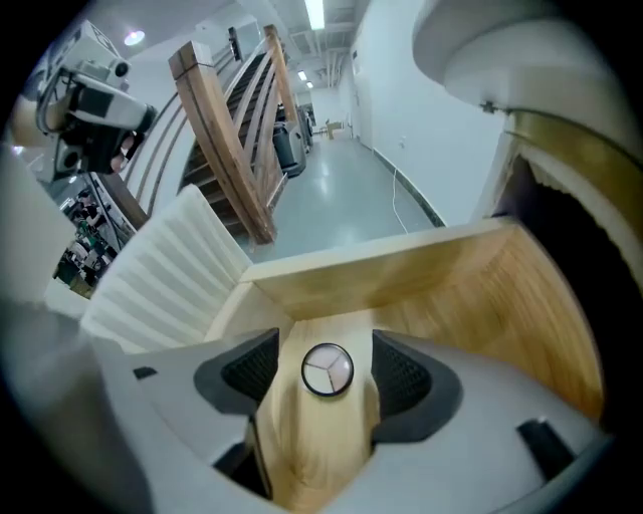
Quick check: how far is point (353, 164) from point (396, 230)? I need it in centimetres. 154.9
Say the depth of point (268, 291). I need it in centimetres. 12.6
Distance of point (249, 183) from the lens? I need it in centimetres. 81.8
